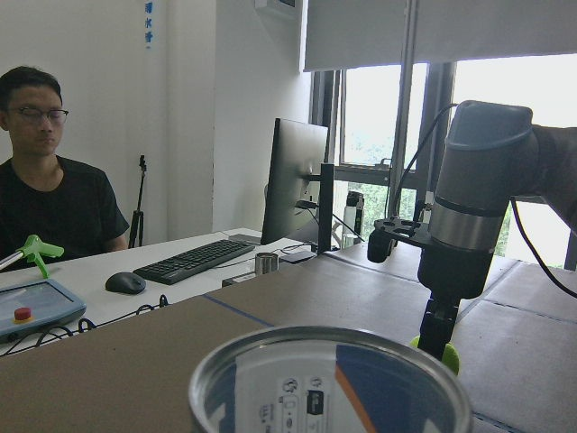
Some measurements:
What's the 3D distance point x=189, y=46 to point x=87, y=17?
approx. 2.2ft
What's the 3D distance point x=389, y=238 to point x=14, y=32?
approx. 8.5ft
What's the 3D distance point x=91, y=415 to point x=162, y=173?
approx. 7.7ft
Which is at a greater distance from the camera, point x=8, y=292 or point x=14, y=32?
point x=14, y=32
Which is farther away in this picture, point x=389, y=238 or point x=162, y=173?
point x=162, y=173
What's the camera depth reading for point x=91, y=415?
approx. 1.5ft
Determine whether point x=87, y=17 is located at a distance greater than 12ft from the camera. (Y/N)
N
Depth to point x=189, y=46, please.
approx. 8.0ft
